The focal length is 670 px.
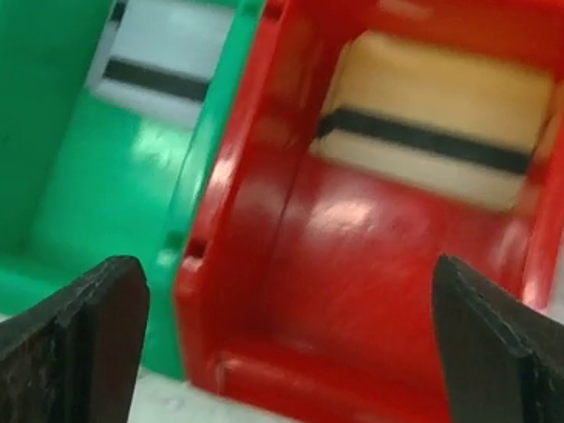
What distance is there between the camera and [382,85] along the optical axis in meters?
0.294

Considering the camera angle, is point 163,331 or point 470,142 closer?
point 163,331

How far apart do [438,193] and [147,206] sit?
0.448 feet

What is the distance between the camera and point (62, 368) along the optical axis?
4.02 inches

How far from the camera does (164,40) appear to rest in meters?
0.328

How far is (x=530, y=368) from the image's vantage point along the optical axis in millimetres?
83

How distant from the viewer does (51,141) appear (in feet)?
1.082

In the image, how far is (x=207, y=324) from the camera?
0.250 m

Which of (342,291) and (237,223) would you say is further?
(342,291)

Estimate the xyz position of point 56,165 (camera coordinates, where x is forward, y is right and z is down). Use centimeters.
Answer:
(33.7, -11.2, -2.3)

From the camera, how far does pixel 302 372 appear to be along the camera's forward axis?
257 millimetres

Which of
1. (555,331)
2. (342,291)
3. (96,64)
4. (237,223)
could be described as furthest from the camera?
(96,64)

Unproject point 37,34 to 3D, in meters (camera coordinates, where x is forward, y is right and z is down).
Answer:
(0.298, -0.108, -0.078)

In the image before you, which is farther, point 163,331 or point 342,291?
point 342,291

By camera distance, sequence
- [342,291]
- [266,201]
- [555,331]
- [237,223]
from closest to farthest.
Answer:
[555,331] < [237,223] < [266,201] < [342,291]

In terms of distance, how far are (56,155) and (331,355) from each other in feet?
0.548

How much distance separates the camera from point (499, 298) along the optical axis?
4.38 inches

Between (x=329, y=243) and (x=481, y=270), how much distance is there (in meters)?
0.066

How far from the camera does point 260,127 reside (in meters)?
0.244

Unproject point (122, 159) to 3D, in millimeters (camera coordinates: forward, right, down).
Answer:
(331, -78, -25)

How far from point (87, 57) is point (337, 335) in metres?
0.183

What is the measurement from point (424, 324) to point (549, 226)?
8.9 centimetres

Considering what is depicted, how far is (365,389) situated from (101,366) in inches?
6.18
